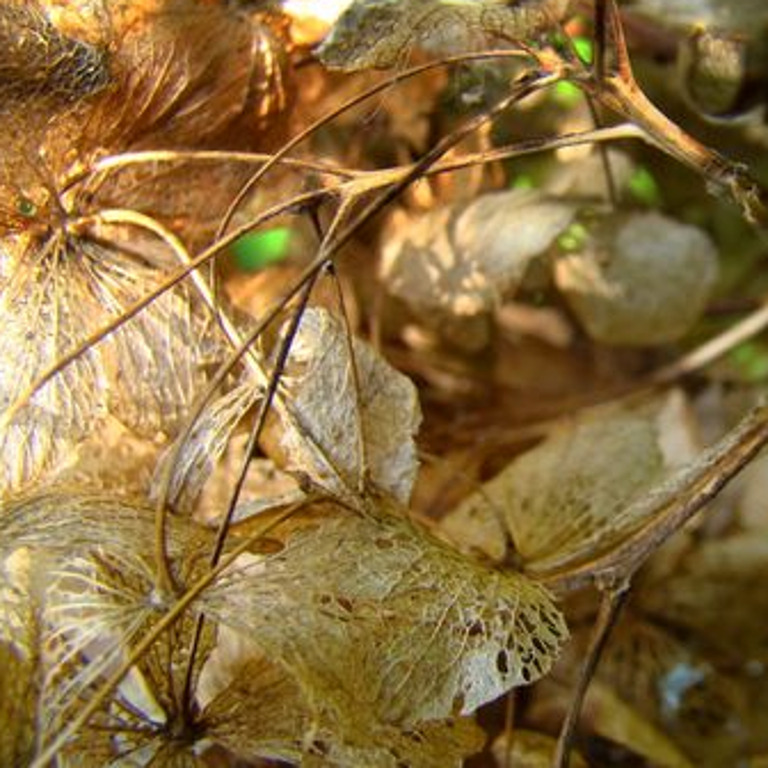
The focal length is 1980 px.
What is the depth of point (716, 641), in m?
0.147
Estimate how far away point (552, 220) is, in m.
0.133
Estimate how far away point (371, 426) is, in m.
0.117
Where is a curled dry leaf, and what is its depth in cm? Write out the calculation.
Location: (389, 622)
Opposite edges: (206, 595), (558, 645)
Size in the image = √((558 − 206)² + (645 − 595)²) = 356 px
Real size ≈ 2.0 cm
Distance from the camera = focal length × real size / size in the image = 1980 × 2.0 / 356 = 11.1 cm
